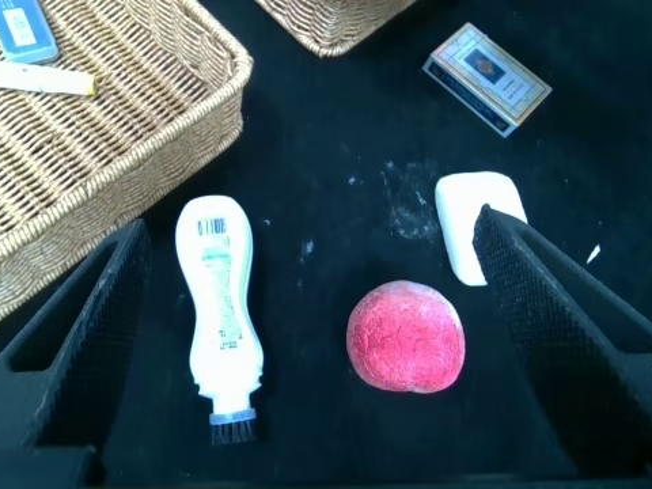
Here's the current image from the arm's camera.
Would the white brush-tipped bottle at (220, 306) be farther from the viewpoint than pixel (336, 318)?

no

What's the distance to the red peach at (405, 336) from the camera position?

24.5 centimeters

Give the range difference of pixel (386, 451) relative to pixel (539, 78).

-15.6 centimeters

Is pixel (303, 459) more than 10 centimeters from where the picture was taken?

yes

